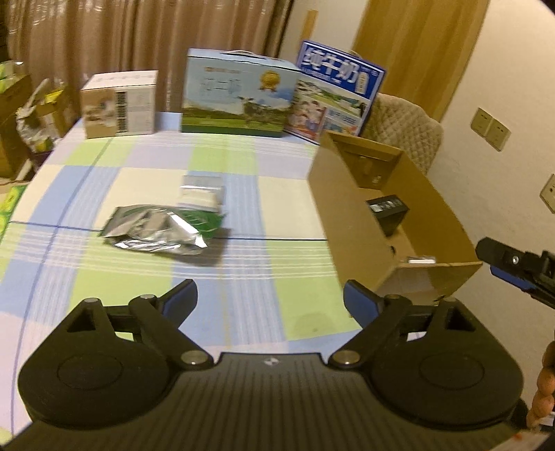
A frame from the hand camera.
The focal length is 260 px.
further back: pixel (127,265) or pixel (170,83) ... pixel (170,83)
pixel (97,34) observed depth ... 87.8 cm
pixel (431,27) depth value ... 55.4 cm
depth of pixel (279,327) ... 32.4 cm
more distant of pixel (129,116) / pixel (177,64) ... pixel (177,64)
